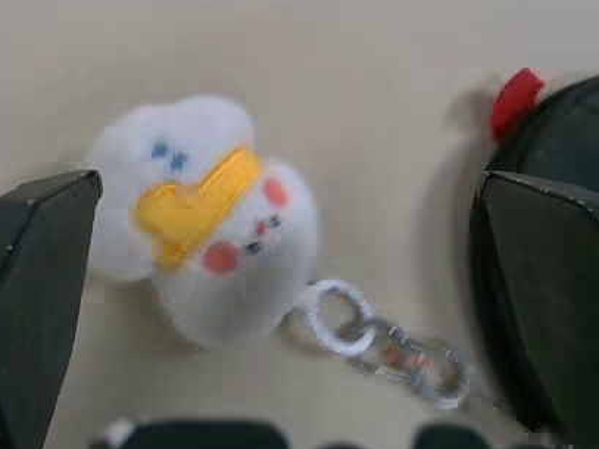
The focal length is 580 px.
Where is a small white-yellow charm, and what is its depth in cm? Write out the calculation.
Location: (203, 218)
Edge pixels: (100, 139), (302, 286)
Apparent size = √((302 - 100)² + (286 - 139)²) = 250 px
True size ≈ 6.7 cm
Depth = focal length · true size / apparent size = 580 · 6.7 / 250 = 15.5 cm
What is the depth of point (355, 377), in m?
0.15
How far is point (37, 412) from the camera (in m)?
0.07
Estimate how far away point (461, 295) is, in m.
0.16
